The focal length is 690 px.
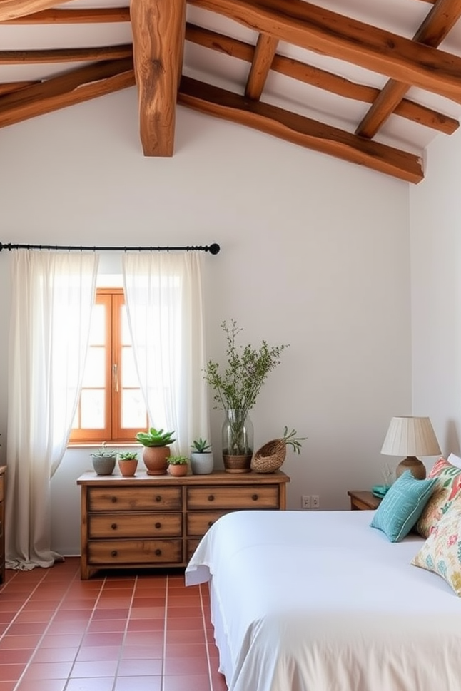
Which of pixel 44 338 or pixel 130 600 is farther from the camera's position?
pixel 44 338

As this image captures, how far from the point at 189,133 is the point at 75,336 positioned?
5.66 ft

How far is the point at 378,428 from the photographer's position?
17.0 feet

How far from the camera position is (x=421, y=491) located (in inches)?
122

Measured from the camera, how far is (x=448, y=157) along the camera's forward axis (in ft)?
15.1

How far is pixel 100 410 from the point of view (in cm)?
512

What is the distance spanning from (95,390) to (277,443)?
4.70ft

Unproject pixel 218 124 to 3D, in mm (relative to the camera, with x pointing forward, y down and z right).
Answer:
(5294, -1623, -97)

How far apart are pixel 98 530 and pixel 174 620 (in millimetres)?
1035

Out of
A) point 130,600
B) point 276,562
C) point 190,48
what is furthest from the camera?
point 190,48

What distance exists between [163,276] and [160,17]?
1.97 metres

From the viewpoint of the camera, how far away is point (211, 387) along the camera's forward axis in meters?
5.03

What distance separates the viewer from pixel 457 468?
129 inches

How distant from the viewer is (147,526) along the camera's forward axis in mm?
4443

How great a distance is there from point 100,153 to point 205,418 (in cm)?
209

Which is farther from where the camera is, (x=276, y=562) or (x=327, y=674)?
(x=276, y=562)

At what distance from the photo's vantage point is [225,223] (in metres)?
5.22

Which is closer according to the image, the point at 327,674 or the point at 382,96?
the point at 327,674

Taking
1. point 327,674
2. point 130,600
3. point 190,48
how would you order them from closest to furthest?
point 327,674 < point 130,600 < point 190,48

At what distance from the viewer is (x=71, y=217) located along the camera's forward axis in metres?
5.11

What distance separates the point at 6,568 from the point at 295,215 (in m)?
3.30

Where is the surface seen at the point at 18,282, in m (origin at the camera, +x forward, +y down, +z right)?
(4.88, -0.44, -1.50)

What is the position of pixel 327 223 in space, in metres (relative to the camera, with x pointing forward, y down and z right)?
(5.29, -0.90, 0.72)
